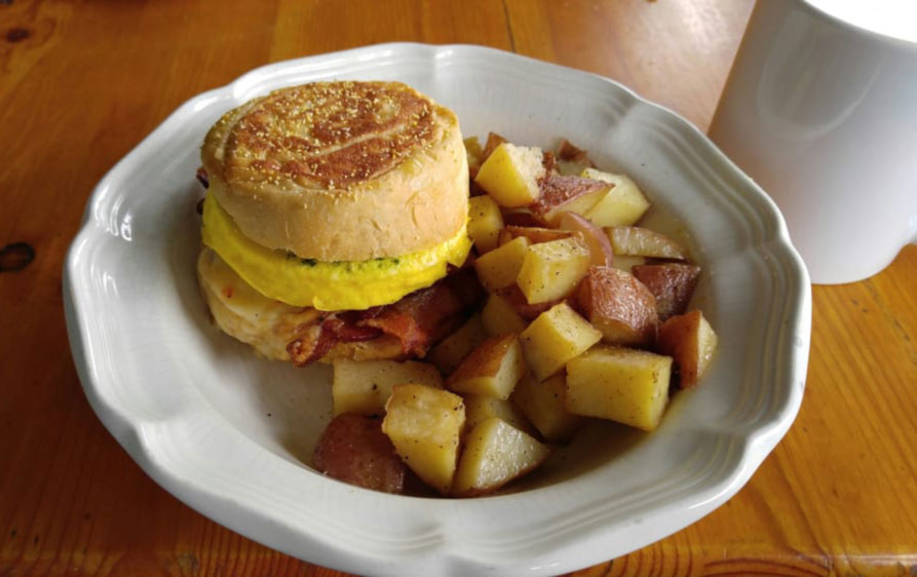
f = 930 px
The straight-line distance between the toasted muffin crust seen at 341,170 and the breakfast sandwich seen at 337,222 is 1.9 centimeters.
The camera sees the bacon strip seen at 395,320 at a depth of 33.2 centimeters.
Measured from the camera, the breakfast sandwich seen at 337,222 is 30.3 centimeters away.
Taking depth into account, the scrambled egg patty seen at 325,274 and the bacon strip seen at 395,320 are 3.2 centimeters apart.
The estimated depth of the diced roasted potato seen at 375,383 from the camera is 32.4 centimeters.
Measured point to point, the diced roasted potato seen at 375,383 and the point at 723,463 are 12.1 centimeters apart.
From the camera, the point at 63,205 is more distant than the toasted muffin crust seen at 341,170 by 7.6 centimeters.
